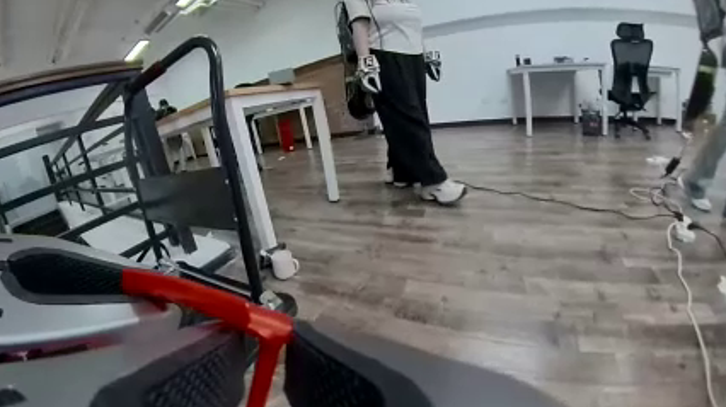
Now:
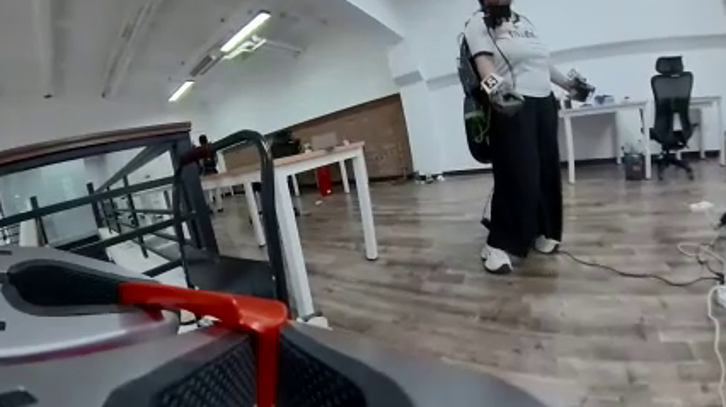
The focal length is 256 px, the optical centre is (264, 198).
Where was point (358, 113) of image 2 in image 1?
[319, 68]
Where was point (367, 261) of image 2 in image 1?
[329, 203]
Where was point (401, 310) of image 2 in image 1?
[364, 242]
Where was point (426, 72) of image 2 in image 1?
hidden
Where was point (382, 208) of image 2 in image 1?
[344, 159]
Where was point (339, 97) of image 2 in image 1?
[301, 53]
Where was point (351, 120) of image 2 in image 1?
[313, 75]
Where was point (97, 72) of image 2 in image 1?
[47, 35]
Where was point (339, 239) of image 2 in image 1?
[302, 187]
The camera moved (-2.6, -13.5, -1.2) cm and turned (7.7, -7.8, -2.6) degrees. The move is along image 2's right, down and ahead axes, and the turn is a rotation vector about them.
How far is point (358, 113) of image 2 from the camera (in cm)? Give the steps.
Same point in image 1: (319, 68)
Lens distortion: too large to triangulate
Estimated depth ≈ 422.2 cm
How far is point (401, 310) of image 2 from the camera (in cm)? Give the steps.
Same point in image 1: (364, 242)
Lens distortion: too large to triangulate
Estimated depth ≈ 101.0 cm
